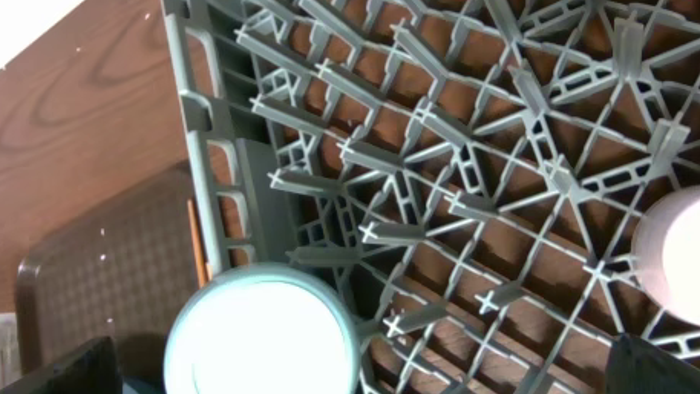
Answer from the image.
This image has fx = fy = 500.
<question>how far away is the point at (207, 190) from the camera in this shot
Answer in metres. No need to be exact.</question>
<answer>0.33 m</answer>
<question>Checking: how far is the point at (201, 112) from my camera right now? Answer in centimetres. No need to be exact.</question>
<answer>36 cm</answer>
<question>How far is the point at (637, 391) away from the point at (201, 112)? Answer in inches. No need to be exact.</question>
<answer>13 in</answer>
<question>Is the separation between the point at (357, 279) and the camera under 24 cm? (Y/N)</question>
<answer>N</answer>
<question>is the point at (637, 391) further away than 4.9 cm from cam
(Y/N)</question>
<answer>Y</answer>
